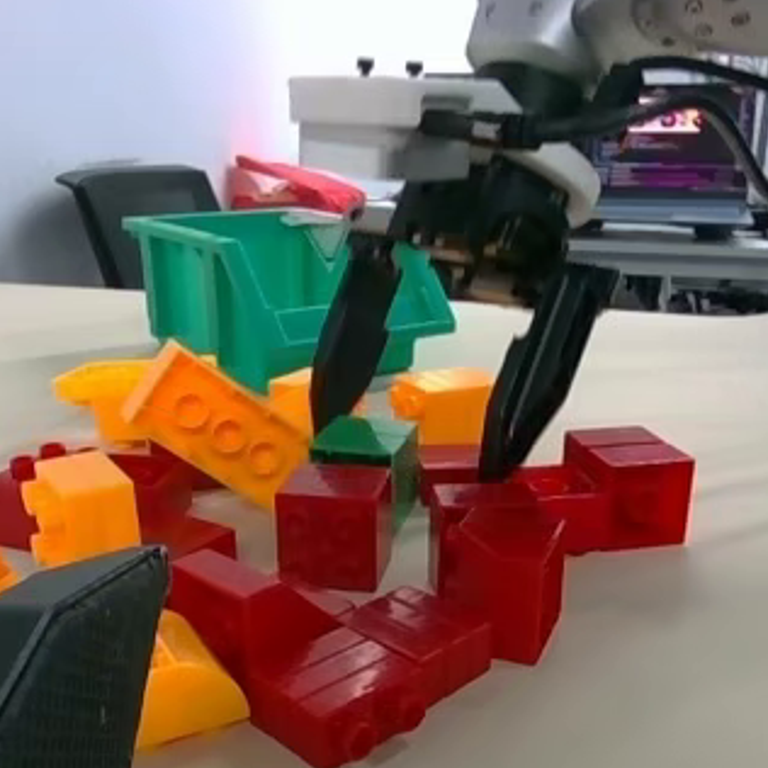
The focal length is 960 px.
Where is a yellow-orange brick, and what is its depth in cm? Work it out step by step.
Location: (81, 504)
Opposite edges: (32, 516), (135, 495)
Size in the image = √((135 − 32)² + (516 − 495)²) = 105 px
True size ≈ 2.7 cm
Depth = focal length × true size ÷ size in the image = 960 × 2.7 ÷ 105 = 24.7 cm
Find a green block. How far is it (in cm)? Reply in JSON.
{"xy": [358, 438], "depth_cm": 34.1}
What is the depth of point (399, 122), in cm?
28.2
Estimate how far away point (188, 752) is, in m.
0.236
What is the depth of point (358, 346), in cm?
35.0
